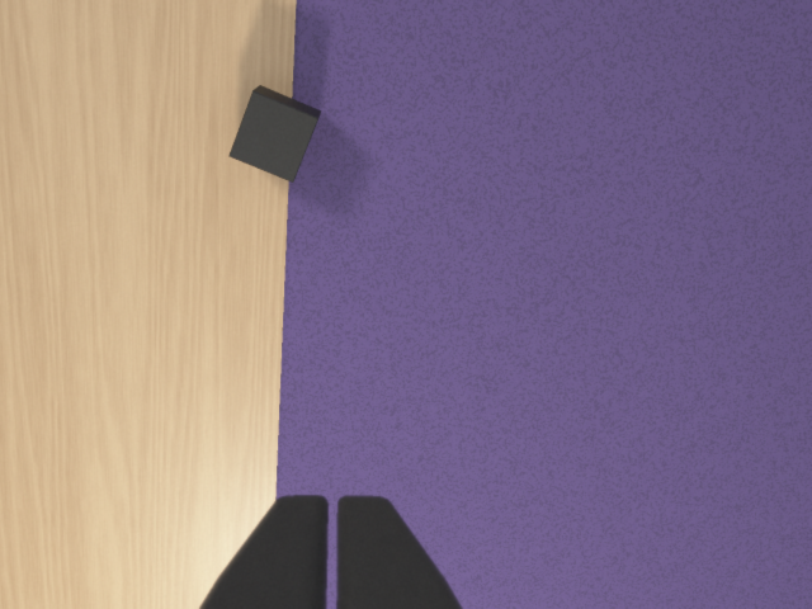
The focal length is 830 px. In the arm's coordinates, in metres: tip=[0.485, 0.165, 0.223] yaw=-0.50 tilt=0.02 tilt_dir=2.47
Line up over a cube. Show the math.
Cube: pixel (274, 133)
Where the gripper would land: (347, 156)
Error right in the picture ≈ -0.029 m
Error up in the picture ≈ 0.013 m
Picture right, in the arm's axes = (cos(yaw), sin(yaw)) = (cos(-0.50), sin(-0.50)) = (0.878, -0.479)
Picture up, in the arm's axes = (-sin(yaw), cos(yaw)) = (0.479, 0.878)
Move = error right × picture right + error up × picture up = -0.029 × (0.878, -0.479) + 0.013 × (0.479, 0.878) = (-0.019, 0.025) m
New position = tip + move = (0.485, 0.165) + (-0.019, 0.025) = (0.466, 0.190) m
Length of the move = √((-0.019)² + 0.025²) = 0.031 m
Already lined up (within 0.02 m)? 0.031 ≥ 0.02, so no
